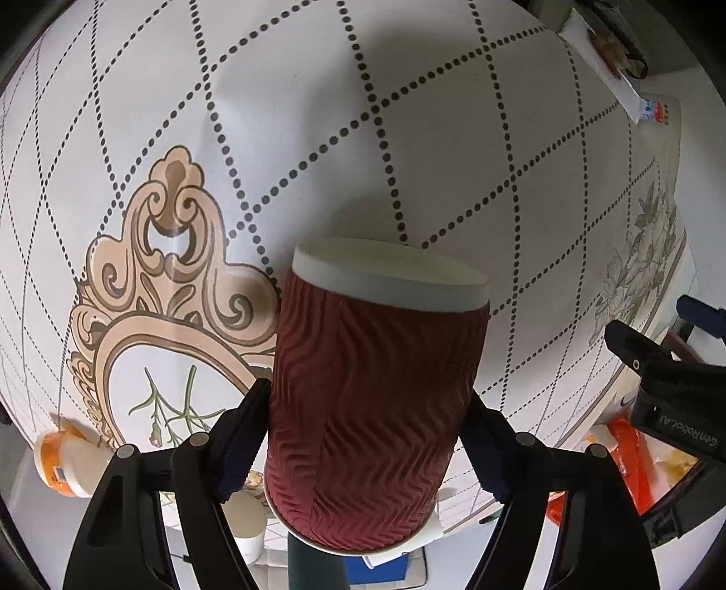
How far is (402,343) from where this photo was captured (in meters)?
0.067

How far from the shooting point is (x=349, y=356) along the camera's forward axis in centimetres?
6.8

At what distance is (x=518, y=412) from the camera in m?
0.182

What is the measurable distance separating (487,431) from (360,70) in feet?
0.400

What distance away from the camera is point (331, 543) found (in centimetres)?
8.1

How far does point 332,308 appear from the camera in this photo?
0.068 m

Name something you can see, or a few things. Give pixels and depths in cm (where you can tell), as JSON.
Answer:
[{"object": "red cup", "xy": [372, 399], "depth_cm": 6.9}, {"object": "orange-capped white container", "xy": [58, 458]}, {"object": "tablecloth", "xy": [453, 136], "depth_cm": 7.9}]

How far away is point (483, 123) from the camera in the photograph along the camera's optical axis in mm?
77

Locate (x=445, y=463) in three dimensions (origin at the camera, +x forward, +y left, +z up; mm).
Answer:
(87, -31, -55)

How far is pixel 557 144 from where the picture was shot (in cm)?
8.2

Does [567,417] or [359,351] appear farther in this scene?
[567,417]

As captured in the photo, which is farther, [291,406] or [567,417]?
[567,417]

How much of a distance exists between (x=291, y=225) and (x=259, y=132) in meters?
0.033

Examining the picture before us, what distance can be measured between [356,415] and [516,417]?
17.9 centimetres

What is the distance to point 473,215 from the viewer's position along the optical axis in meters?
0.096

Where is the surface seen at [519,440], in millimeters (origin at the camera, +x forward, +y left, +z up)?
(69, -49, -40)

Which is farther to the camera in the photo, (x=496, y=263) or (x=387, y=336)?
(x=496, y=263)

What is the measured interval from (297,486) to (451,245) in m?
0.103
